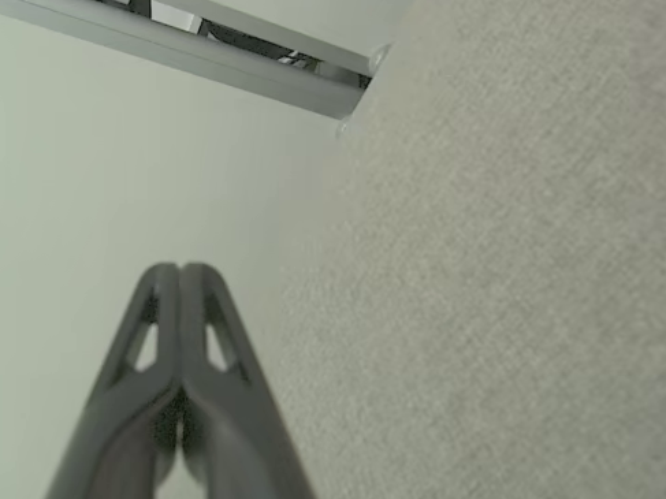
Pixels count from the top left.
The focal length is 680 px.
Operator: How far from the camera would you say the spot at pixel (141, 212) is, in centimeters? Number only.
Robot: 72.6
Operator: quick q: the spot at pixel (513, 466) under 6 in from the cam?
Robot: No.
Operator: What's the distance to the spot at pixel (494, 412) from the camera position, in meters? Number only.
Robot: 0.210
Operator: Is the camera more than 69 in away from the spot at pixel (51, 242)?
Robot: No.
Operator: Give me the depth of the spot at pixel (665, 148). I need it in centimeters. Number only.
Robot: 18.5
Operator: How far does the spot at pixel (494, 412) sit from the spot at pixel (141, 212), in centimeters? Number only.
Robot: 58.4
